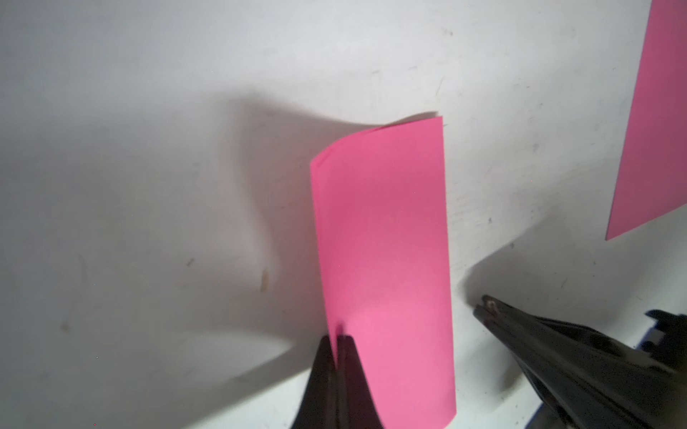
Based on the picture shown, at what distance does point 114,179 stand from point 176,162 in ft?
0.046

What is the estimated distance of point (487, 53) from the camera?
9.1cm

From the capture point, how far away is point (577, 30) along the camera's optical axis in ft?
0.350

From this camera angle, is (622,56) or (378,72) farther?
(622,56)

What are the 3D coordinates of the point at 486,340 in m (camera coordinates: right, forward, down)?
(0.082, 0.134, 0.068)

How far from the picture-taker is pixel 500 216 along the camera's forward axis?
0.375 feet

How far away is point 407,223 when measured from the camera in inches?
3.75

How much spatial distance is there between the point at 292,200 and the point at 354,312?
49 millimetres

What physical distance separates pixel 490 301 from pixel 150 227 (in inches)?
5.60

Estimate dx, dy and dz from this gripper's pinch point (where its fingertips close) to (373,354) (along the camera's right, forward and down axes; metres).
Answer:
(0.014, 0.006, 0.007)

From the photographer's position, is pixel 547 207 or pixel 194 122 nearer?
pixel 194 122

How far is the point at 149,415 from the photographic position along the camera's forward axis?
76mm

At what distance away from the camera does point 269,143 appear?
7.0cm

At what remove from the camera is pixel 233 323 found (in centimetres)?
8.0

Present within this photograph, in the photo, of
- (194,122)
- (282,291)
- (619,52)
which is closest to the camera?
(194,122)

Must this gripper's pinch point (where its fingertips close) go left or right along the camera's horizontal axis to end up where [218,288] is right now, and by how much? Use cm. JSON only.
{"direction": "left", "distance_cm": 3.8}

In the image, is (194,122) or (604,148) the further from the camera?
(604,148)

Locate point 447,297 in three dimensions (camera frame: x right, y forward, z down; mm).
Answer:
(51, 114, 39)

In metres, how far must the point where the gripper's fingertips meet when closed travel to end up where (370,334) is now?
0.013

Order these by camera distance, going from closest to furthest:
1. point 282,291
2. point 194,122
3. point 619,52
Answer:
point 194,122, point 282,291, point 619,52

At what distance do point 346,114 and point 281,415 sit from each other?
0.357 ft

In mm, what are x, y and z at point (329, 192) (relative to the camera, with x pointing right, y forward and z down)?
(-3, 80, -5)

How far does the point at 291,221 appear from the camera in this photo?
3.09 inches

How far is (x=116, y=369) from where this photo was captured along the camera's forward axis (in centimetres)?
7.0

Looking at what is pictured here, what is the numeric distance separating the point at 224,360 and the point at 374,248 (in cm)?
6.3

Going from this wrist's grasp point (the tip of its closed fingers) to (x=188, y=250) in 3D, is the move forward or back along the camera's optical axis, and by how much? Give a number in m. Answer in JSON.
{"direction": "back", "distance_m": 0.026}

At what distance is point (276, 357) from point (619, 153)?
21.3 cm
